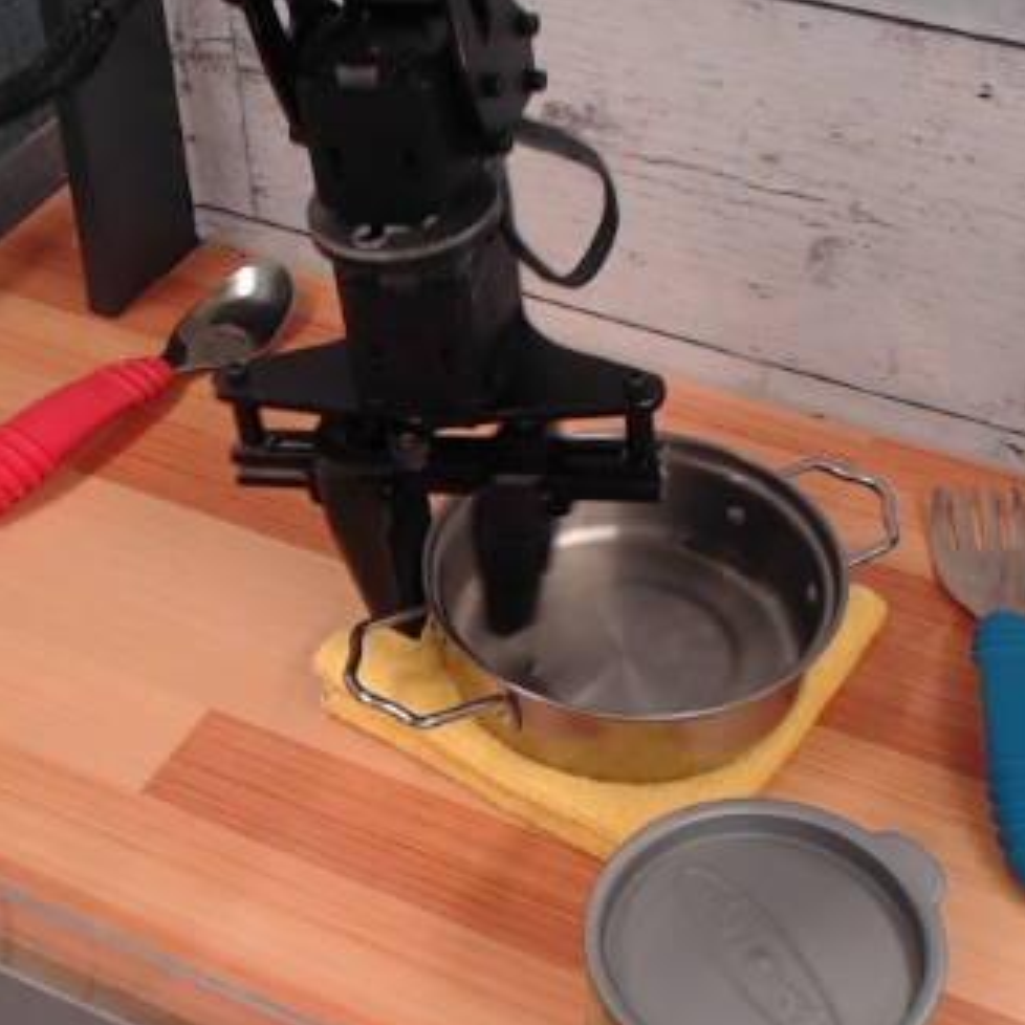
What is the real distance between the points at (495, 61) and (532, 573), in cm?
11.7
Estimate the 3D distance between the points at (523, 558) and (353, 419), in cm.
5.0
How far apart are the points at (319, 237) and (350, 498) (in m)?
0.068
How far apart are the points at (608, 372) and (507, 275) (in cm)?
3.4
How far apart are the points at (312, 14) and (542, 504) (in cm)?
11.4
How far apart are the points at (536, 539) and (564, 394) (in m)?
0.035
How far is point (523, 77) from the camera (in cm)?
39.3
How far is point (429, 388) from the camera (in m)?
0.412
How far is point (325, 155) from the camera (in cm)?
38.0
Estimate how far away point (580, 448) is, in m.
0.431
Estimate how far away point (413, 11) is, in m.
0.382
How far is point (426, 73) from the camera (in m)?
0.363
